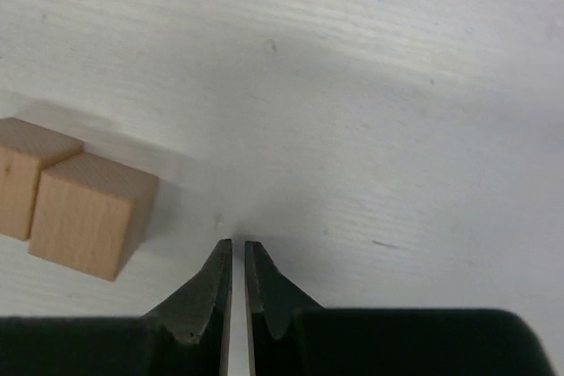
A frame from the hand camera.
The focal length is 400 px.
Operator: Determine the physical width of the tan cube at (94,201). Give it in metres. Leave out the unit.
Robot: 0.037
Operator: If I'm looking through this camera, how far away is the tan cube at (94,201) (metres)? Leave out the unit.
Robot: 0.125
